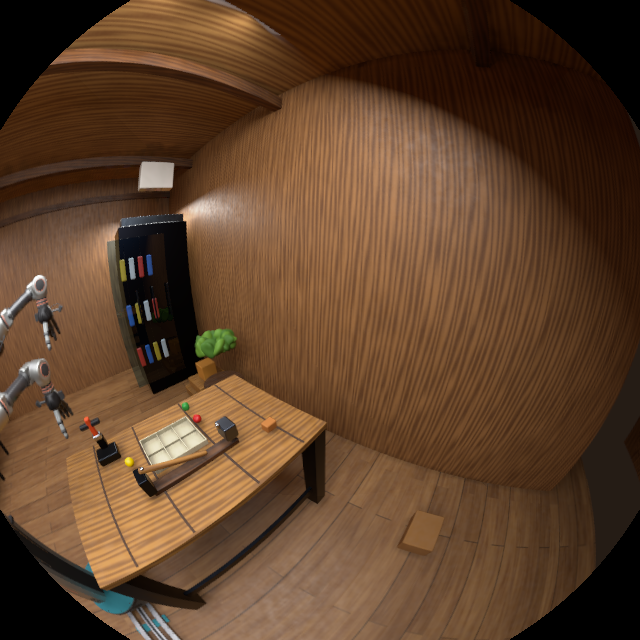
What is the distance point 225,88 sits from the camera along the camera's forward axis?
35.77 inches

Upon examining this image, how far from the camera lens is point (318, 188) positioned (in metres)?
1.41

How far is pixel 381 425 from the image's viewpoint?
1.65 m

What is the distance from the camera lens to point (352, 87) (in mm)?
976

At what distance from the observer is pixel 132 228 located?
1811 millimetres

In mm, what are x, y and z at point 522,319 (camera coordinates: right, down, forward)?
(1136, -3, 894)

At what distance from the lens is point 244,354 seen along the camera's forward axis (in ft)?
8.23

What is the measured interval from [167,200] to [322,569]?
5.04 meters

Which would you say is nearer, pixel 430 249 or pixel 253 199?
pixel 430 249

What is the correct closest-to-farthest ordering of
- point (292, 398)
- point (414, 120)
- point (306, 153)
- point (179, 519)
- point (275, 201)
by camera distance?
point (179, 519)
point (414, 120)
point (306, 153)
point (275, 201)
point (292, 398)

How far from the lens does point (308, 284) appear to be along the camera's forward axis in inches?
66.71

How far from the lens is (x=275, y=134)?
1451 mm

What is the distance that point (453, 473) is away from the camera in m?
1.35

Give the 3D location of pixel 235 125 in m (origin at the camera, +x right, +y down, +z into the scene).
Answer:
(-0.921, -2.121, 1.666)

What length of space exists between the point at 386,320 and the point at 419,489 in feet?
4.59

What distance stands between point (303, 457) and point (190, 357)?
2459 mm

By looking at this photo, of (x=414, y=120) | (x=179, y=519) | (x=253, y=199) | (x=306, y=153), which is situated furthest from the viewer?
(x=253, y=199)

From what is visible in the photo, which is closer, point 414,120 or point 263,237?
point 414,120

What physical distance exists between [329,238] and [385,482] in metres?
1.93

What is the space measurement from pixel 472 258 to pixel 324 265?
98.5 centimetres

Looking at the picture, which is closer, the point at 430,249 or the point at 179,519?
the point at 179,519

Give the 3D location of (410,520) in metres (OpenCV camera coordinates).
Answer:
(0.625, 1.385, 1.015)

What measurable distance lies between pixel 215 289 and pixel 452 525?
3322mm
